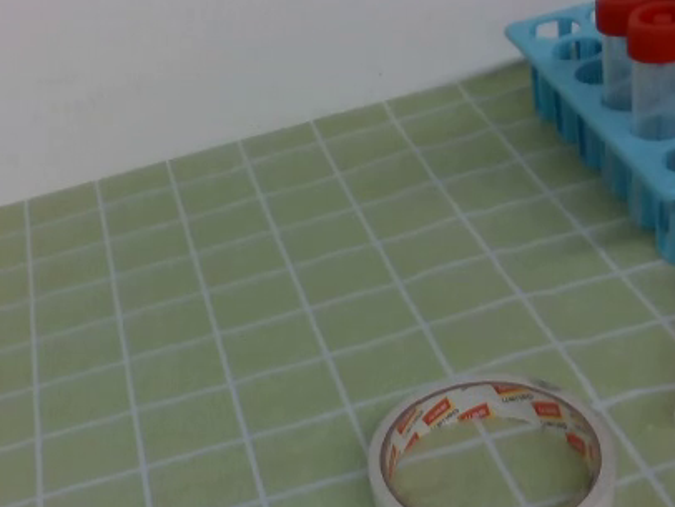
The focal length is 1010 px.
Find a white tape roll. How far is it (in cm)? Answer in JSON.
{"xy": [537, 403], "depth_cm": 43.4}
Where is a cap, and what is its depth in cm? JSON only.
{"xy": [662, 25], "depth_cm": 46.4}
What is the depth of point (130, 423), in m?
0.498
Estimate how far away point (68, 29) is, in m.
0.636
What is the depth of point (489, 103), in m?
0.678
